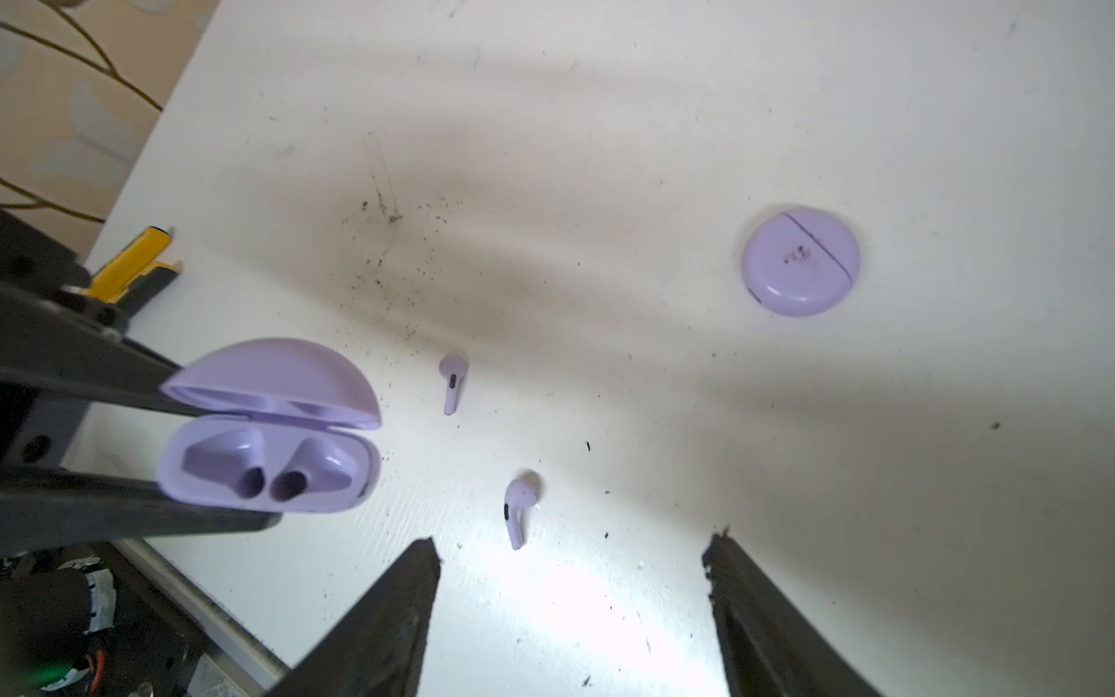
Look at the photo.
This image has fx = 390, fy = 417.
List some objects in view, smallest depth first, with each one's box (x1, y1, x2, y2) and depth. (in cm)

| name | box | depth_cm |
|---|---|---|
| round purple case | [742, 208, 860, 317] | 17.9 |
| purple wireless earbud | [503, 479, 538, 550] | 20.1 |
| purple wireless earbud | [439, 354, 468, 415] | 23.0 |

